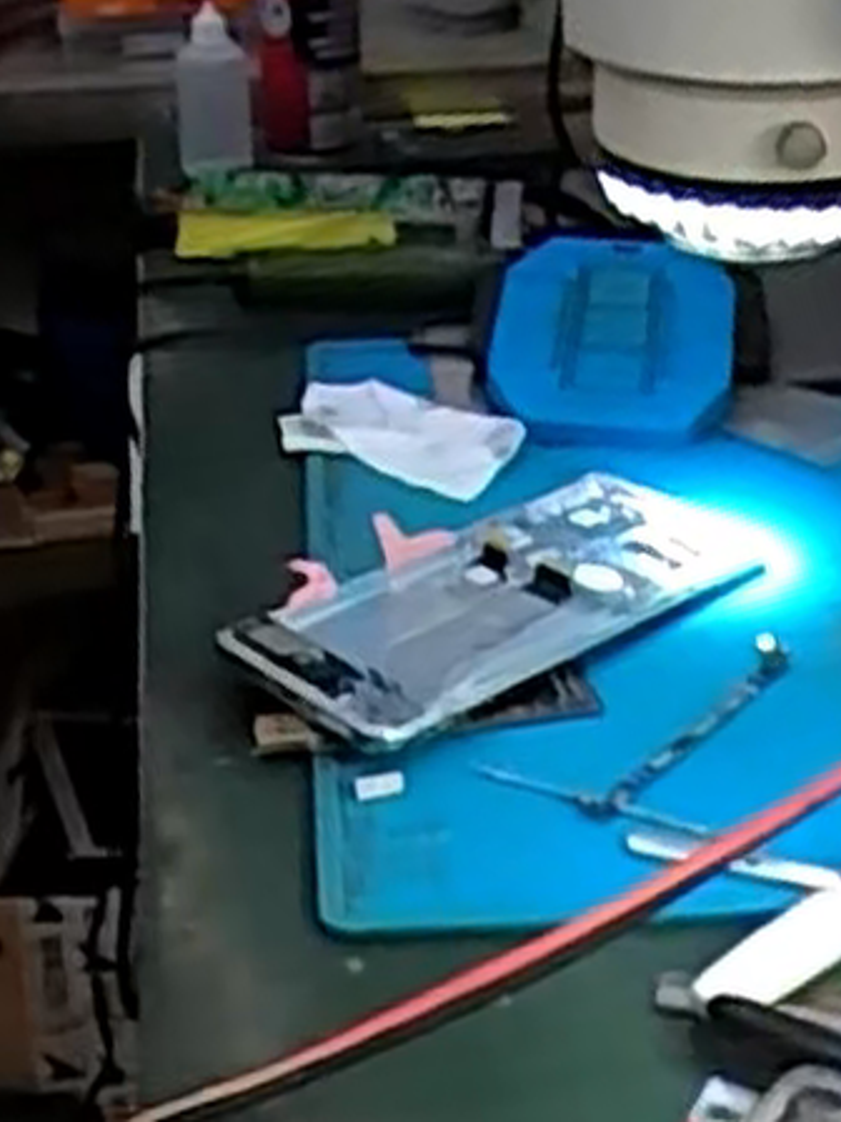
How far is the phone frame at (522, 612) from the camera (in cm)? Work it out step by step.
Endpoints: (282, 700), (720, 517)
Physical span ≈ 14.1 cm
Span in pixels = √((720 - 282)² + (700 - 517)²) = 475 px
Focal length ≈ 1910 px
Depth = focal length · physical span / span in pixels = 1910 · 14.1 / 475 = 56.7 cm
